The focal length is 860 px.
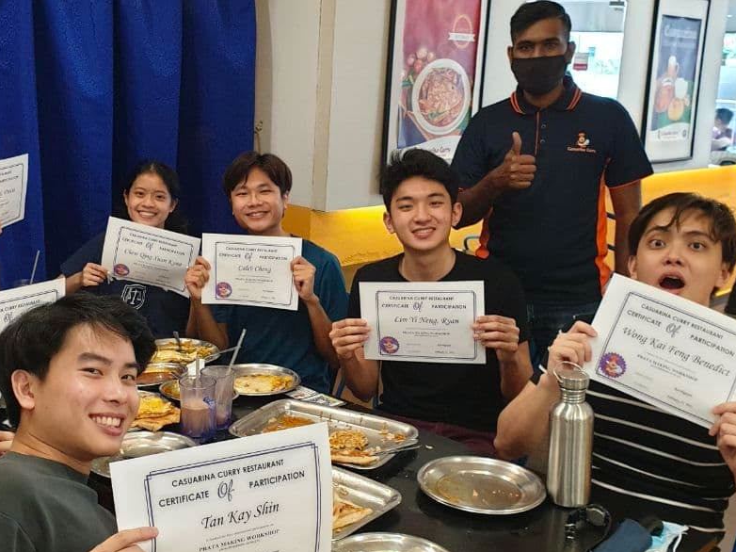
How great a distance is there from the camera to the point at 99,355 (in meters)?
1.36

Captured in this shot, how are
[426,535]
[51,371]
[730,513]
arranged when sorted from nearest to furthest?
[51,371], [426,535], [730,513]

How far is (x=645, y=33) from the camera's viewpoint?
5.58 metres

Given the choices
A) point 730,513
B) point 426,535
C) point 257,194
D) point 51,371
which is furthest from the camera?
point 730,513

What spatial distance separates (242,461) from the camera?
1.30 meters

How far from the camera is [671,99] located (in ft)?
19.6

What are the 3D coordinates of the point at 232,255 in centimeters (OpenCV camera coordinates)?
(-41, -6, 260)

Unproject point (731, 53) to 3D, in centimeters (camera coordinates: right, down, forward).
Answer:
(313, -193, 782)

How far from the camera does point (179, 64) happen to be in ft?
12.1

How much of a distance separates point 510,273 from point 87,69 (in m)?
1.93

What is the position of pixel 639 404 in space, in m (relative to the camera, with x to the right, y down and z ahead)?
(0.60, 0.29, 2.03)

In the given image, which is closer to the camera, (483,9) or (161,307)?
(161,307)

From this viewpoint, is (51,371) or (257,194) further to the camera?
(257,194)

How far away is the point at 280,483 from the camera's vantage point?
135 centimetres

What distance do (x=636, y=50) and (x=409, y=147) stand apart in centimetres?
220

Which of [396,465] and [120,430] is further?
[396,465]

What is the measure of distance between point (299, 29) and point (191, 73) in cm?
53

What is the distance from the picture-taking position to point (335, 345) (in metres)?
2.34

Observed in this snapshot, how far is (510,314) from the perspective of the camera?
2.50m

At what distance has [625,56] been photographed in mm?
5529

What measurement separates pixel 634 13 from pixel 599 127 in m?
2.77

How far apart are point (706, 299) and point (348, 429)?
2.88 feet

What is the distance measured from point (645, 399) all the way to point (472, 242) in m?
2.56
